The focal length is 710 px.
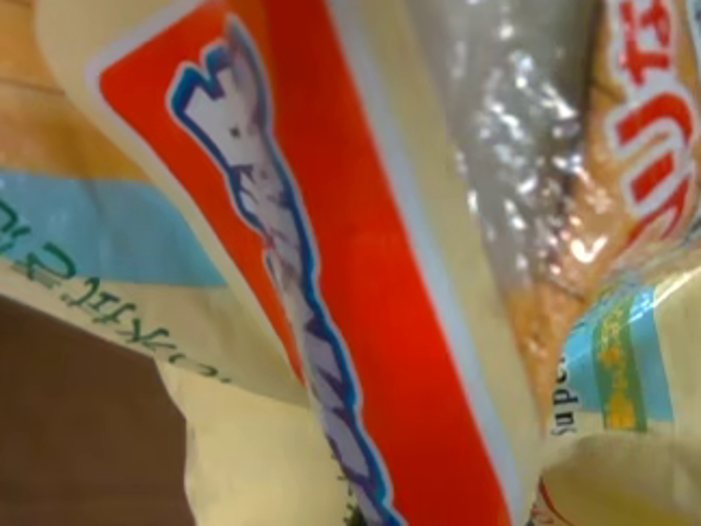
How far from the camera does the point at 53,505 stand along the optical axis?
1.584 ft

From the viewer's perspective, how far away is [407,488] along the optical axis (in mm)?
67

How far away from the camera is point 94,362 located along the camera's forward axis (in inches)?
20.25

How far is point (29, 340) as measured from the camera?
510 millimetres

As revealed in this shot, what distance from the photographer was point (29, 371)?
0.51 metres

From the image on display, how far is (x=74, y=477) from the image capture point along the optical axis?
490mm

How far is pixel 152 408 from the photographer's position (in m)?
0.51

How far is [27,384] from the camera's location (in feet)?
1.65

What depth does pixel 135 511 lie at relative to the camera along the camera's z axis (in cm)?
49.0
